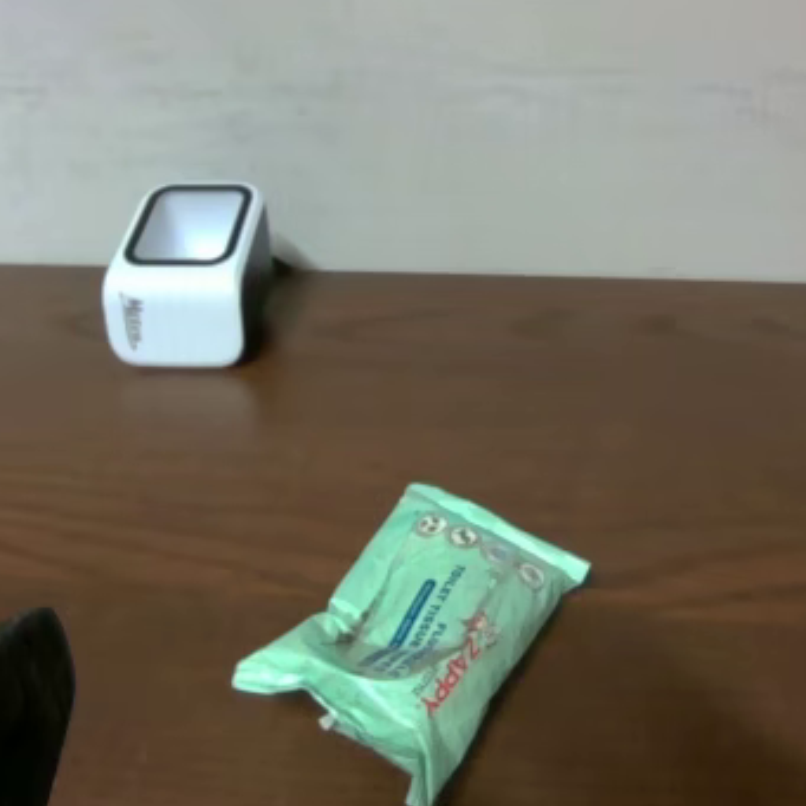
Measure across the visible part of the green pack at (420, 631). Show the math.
Physical span ≈ 7.0 cm
Edges: (343, 579), (499, 684)
Apparent span = √((499 − 343)² + (684 − 579)²) = 188 px
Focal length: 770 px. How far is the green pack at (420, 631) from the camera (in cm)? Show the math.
Depth = focal length × physical span / apparent span = 770 × 7.0 / 188 = 28.7 cm
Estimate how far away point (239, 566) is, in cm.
34.2
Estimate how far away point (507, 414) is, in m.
0.442
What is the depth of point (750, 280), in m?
0.594
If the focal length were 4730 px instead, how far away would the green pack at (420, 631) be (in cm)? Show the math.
Depth = focal length × physical span / apparent span = 4730 × 7.0 / 188 = 176.1 cm
